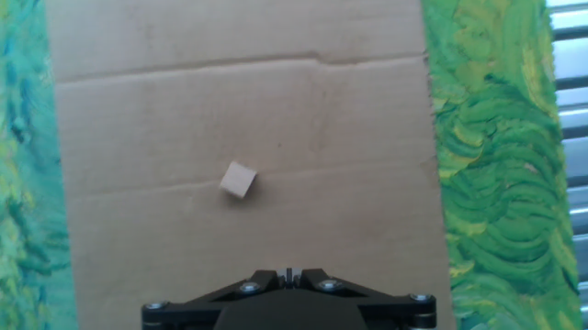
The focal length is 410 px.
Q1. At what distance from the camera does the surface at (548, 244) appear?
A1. Roughly 0.334 meters.

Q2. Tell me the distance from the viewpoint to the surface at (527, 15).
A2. Roughly 0.330 meters.

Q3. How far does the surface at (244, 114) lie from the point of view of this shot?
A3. Roughly 0.317 meters.

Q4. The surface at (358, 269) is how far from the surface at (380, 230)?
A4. Roughly 0.034 meters.

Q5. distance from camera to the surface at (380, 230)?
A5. Roughly 0.323 meters.

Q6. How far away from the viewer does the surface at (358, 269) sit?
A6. Roughly 0.322 meters.

